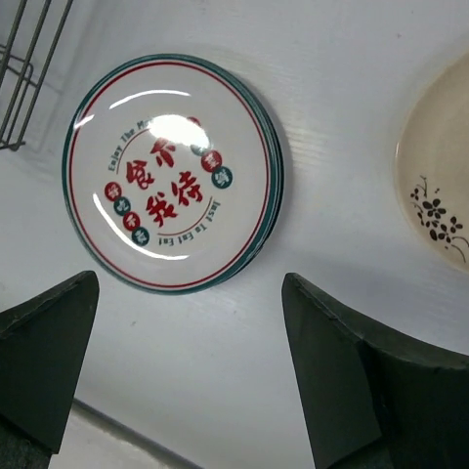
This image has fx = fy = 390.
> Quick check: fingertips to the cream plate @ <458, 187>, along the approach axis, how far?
The approach depth from the fingertips to the cream plate @ <458, 187> is about 3.8in.
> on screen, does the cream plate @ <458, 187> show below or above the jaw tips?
In the frame, the cream plate @ <458, 187> is above the jaw tips.
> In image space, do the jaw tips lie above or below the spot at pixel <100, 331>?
The jaw tips appear above the spot at pixel <100, 331> in the 2D image.
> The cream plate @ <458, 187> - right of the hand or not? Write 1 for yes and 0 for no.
1
